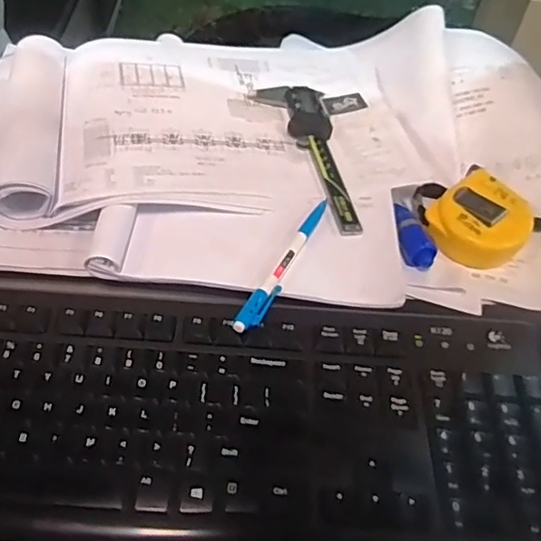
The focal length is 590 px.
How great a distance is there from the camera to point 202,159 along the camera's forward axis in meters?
0.450

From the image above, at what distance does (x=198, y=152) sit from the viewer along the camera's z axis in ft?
1.487

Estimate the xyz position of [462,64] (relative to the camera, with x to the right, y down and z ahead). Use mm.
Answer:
(170, -185, 550)

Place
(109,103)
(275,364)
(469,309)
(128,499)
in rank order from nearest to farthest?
1. (128,499)
2. (275,364)
3. (469,309)
4. (109,103)

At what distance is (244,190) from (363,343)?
5.74 inches

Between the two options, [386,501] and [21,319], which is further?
[21,319]

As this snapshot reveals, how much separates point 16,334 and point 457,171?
36.9 centimetres

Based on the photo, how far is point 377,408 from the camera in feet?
1.165

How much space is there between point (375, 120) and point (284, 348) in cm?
24.3

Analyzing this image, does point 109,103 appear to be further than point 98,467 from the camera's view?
Yes

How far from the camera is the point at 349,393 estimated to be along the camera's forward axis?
0.359 metres

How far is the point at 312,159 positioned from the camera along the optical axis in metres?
0.480

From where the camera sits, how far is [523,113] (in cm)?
50.7

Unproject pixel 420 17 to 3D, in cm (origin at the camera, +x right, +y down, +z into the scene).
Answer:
(13.8, -23.6, 56.6)

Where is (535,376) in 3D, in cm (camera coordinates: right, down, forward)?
(15.7, 6.3, 37.8)

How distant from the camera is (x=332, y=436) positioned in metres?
0.342

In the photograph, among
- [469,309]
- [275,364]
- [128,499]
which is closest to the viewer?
[128,499]

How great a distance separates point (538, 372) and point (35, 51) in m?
0.473

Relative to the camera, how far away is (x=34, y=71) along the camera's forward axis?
19.35 inches

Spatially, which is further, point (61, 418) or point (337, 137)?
point (337, 137)

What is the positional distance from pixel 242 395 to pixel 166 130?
22.8 cm

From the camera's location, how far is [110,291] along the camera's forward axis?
387 millimetres

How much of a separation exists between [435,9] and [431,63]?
53 millimetres
